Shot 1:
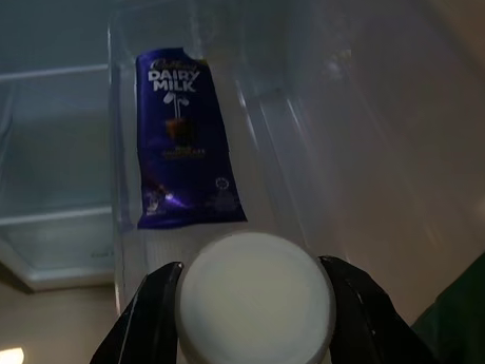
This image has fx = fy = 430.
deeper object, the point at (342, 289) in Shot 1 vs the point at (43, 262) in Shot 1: the point at (43, 262) in Shot 1
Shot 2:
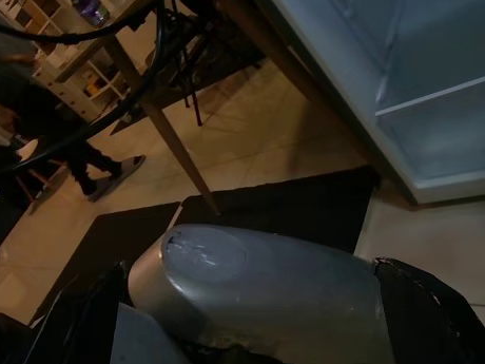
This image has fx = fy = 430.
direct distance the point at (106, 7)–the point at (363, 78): 748 millimetres
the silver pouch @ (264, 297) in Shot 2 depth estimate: 263 millimetres
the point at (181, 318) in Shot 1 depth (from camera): 90 millimetres
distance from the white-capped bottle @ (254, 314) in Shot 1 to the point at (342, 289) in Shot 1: 20 millimetres
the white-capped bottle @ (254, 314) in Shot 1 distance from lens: 91 millimetres
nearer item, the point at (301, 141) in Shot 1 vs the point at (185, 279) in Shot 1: the point at (185, 279) in Shot 1
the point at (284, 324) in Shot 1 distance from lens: 90 millimetres
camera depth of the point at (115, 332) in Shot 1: 81 millimetres
